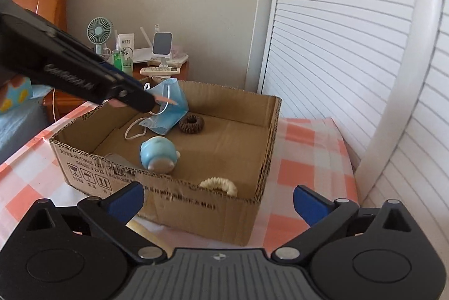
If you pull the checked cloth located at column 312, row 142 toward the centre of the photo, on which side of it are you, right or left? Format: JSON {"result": "left"}
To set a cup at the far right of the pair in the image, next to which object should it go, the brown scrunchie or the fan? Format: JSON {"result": "the brown scrunchie"}
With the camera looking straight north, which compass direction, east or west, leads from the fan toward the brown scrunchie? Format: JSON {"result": "east"}
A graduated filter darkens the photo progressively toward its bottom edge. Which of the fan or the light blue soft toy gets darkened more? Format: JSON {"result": "the light blue soft toy"}
